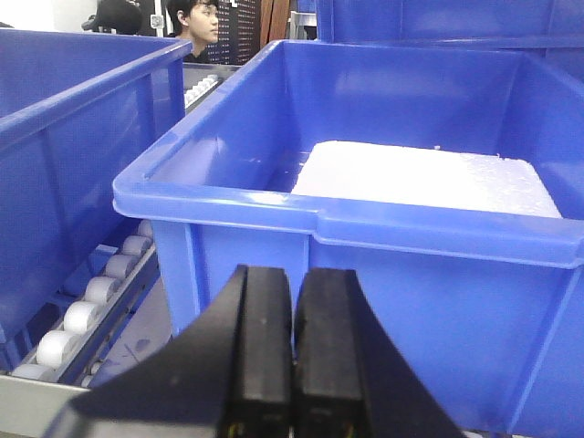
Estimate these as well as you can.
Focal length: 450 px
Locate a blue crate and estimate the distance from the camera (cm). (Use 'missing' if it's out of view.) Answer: (411, 246), 20.7 centimetres
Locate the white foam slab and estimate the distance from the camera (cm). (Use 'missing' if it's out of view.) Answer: (428, 178), 45.8 centimetres
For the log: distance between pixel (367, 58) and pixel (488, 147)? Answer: 21.5 centimetres
